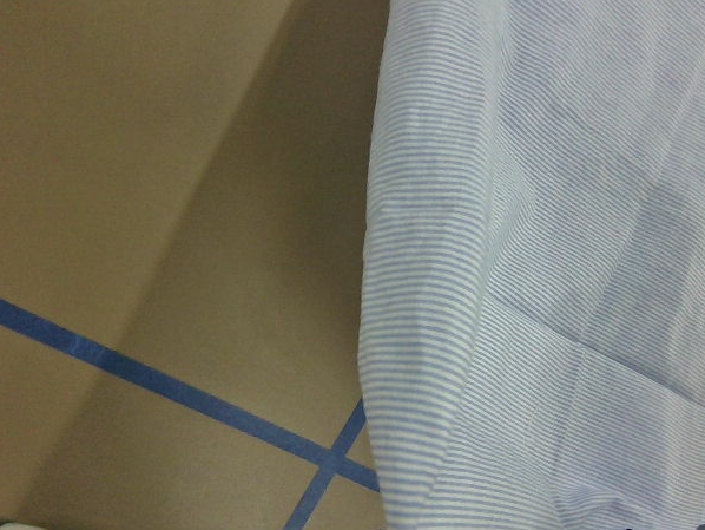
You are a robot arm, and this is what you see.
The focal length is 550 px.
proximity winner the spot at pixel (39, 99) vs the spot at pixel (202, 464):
the spot at pixel (39, 99)
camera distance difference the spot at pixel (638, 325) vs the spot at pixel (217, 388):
5.7 cm
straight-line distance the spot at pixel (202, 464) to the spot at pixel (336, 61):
20.0 cm
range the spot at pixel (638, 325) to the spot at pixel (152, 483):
27.6 cm
